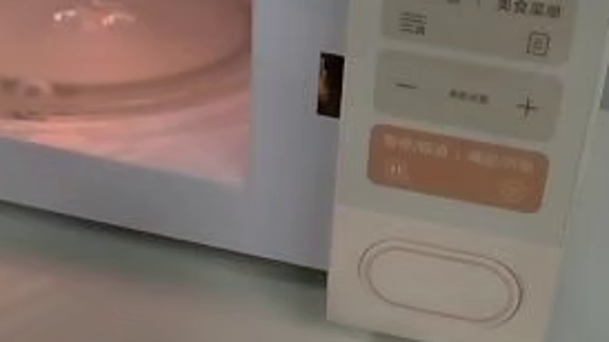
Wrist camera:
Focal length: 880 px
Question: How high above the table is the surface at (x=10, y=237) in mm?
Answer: 0

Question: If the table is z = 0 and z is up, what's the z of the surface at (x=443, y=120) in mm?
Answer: 106

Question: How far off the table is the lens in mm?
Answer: 233

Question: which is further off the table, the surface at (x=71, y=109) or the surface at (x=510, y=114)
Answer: surface at (x=510, y=114)

